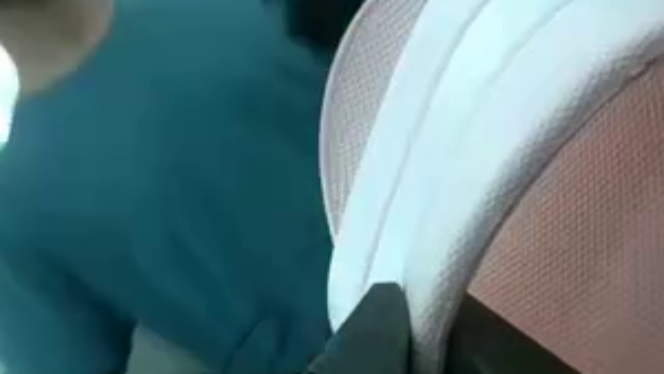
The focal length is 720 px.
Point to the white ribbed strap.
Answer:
(523, 52)

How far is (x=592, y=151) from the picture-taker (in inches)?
5.60

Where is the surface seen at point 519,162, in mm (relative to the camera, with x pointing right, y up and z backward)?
(23, 3, -88)

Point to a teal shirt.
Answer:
(125, 231)

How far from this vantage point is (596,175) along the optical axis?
14.4 centimetres

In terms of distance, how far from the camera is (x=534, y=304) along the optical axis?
149 millimetres

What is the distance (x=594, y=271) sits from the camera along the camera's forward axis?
0.148m

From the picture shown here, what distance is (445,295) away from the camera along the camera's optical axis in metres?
0.091

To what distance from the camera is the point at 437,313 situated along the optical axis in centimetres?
9.0

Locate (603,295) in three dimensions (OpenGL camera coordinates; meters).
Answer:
(0.057, -0.023, -0.149)

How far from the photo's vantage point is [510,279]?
0.489ft

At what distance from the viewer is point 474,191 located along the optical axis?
93mm
